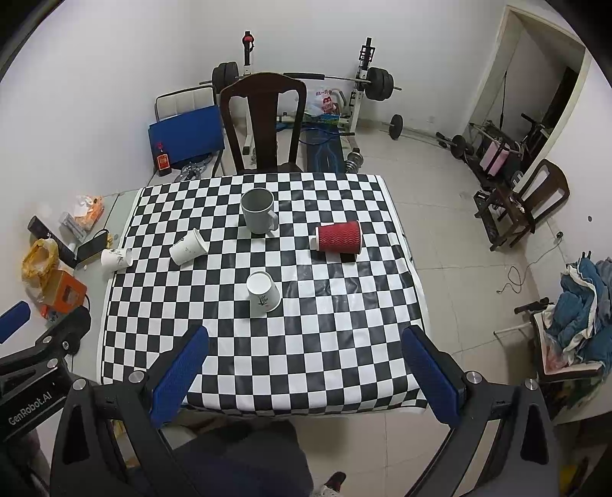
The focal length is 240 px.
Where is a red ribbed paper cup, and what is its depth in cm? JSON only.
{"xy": [339, 238], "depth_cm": 54.8}
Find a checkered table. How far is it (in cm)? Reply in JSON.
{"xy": [306, 363], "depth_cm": 46.3}
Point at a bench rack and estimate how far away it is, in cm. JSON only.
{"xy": [360, 88], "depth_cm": 160.8}
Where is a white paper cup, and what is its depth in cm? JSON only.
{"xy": [263, 293], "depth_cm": 44.6}
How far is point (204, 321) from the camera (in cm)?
49.2
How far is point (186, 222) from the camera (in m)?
0.622
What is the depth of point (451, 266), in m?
1.434
